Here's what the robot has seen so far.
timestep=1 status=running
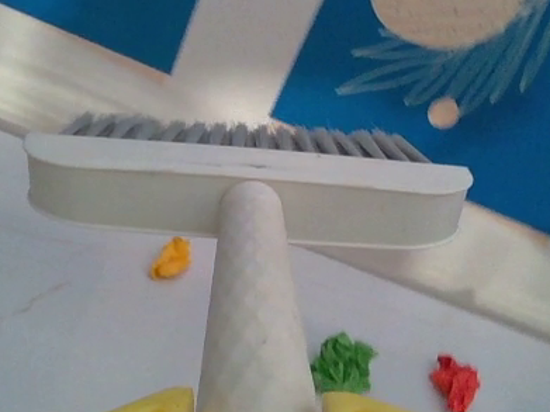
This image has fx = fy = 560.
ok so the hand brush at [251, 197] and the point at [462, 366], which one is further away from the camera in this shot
The point at [462, 366].
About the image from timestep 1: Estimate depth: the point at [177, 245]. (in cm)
54.4cm.
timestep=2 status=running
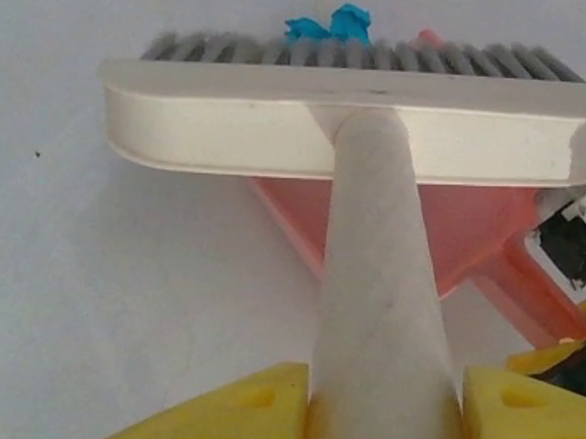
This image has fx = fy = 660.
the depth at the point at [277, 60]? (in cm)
20.3cm.
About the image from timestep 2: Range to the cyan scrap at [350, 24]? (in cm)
34.0cm.
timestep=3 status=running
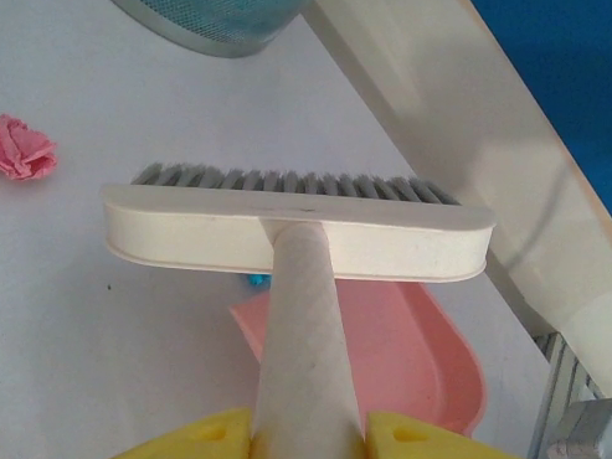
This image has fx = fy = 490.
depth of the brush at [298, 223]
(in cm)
17.3cm.
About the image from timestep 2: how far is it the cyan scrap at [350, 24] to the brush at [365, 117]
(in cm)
18.8cm.
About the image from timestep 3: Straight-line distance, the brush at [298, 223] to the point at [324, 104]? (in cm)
33.9cm.
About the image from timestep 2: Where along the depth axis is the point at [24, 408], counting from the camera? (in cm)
26.3cm.
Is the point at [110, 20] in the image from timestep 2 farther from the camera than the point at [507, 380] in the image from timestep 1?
No.
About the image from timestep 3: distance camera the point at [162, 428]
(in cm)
27.0cm.
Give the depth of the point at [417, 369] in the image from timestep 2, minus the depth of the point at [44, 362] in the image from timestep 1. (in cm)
-29.5cm.
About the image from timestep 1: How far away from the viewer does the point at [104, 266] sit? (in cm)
50.4cm.
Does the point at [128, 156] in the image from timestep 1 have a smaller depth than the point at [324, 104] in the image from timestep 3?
Yes.
